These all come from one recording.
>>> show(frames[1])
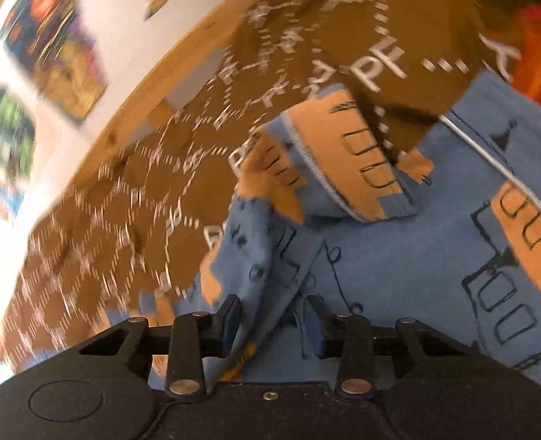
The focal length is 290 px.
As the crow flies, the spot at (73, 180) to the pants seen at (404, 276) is 66.2 cm.
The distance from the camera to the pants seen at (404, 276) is 11.8 cm.
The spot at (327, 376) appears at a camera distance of 12.4 cm.
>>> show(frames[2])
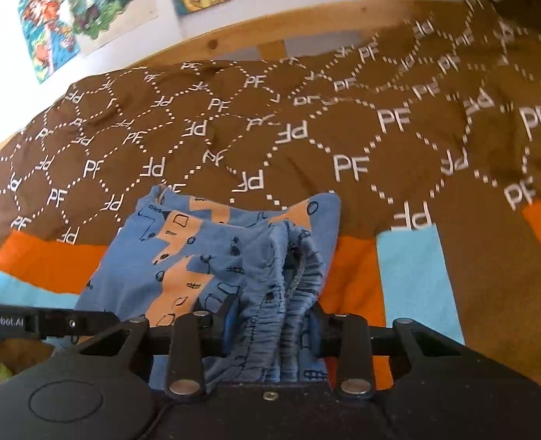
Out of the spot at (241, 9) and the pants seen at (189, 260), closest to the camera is the pants seen at (189, 260).
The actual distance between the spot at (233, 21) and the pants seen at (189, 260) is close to 53.8 cm.
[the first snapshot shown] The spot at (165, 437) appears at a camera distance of 4.1 cm.
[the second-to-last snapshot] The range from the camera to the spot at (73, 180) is 53.9 cm.
